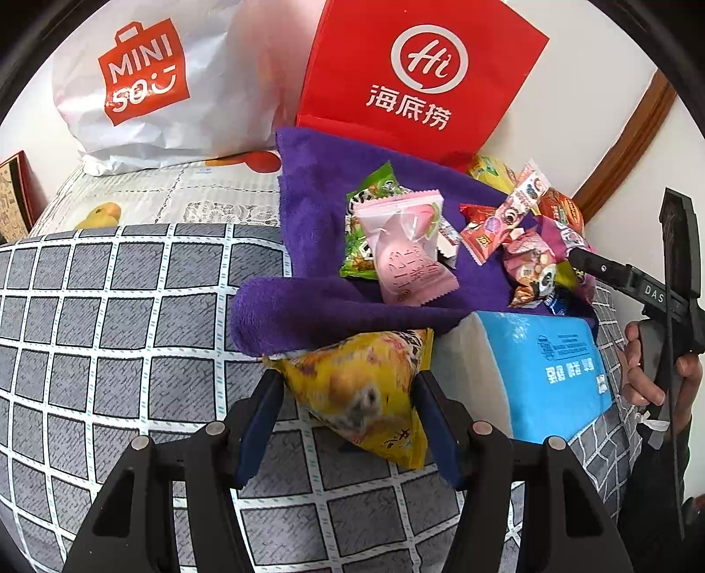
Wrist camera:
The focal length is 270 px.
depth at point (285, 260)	17.3 centimeters.
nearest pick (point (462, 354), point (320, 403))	Point (320, 403).
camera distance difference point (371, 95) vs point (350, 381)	11.4 centimeters.
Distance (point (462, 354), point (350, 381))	7.0 centimeters.
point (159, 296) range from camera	13.3 centimeters.
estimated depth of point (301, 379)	10.9 centimeters.
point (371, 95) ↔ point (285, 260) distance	20.1 centimeters.
